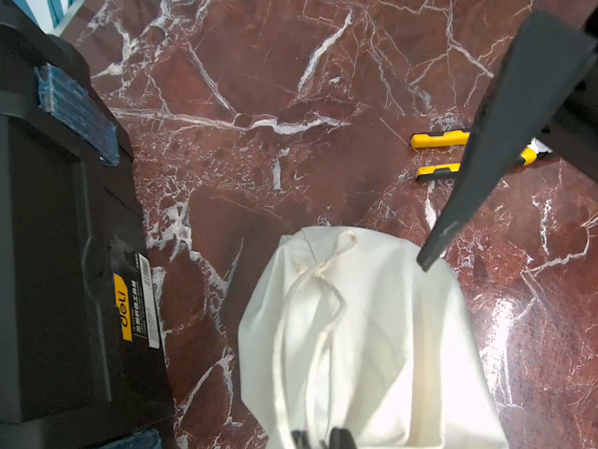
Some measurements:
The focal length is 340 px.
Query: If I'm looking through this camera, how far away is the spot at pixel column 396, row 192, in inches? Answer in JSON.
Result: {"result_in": 14.4}
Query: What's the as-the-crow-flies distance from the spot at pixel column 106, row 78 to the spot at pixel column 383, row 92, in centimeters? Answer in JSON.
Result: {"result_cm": 34.0}
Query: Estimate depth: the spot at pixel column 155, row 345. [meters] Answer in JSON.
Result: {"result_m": 0.311}
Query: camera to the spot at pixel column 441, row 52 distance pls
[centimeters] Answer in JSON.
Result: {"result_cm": 42.3}
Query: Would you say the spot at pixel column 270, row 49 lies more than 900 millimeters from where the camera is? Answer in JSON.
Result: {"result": false}
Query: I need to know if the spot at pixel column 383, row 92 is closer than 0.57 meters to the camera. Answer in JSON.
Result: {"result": true}
